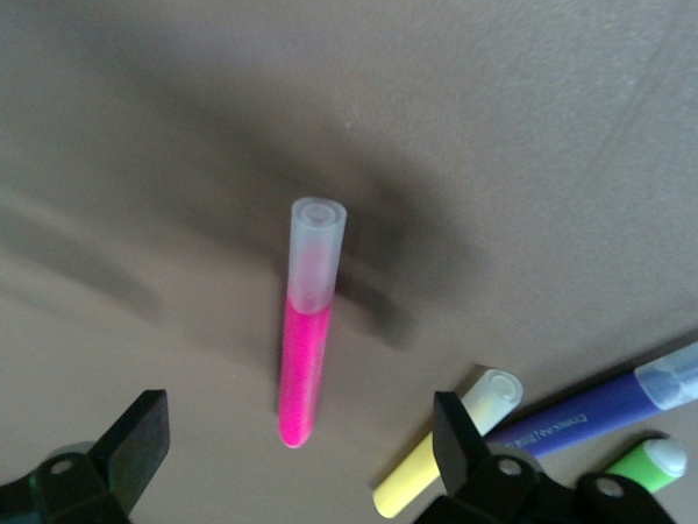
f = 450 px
[request] How far apart are the fingertips and the pink marker?
A. 1.2 centimeters
B. 8.0 centimeters
C. 2.2 centimeters
D. 4.2 centimeters
[reply] B.
